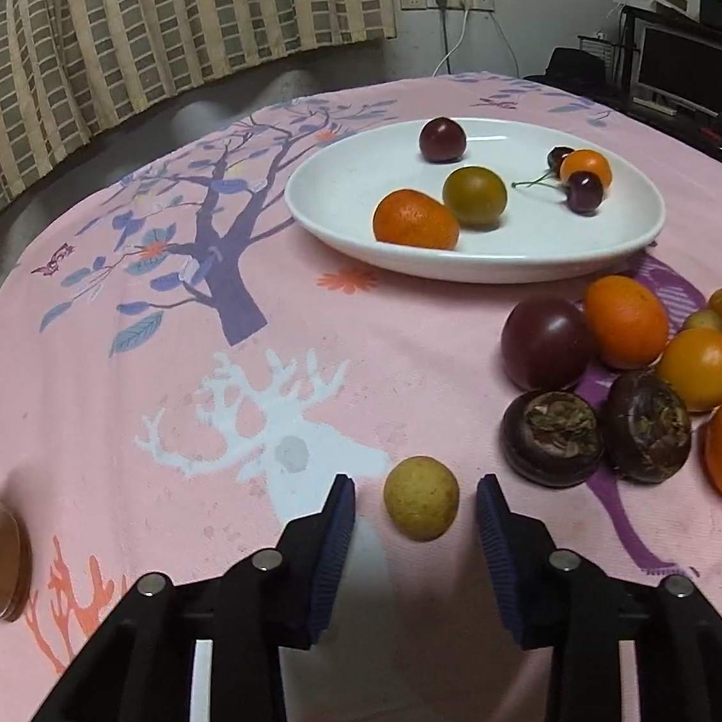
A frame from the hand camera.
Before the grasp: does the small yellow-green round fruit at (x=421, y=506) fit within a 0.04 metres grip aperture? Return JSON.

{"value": true}

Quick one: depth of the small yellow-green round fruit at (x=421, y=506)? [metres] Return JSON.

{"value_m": 0.115}

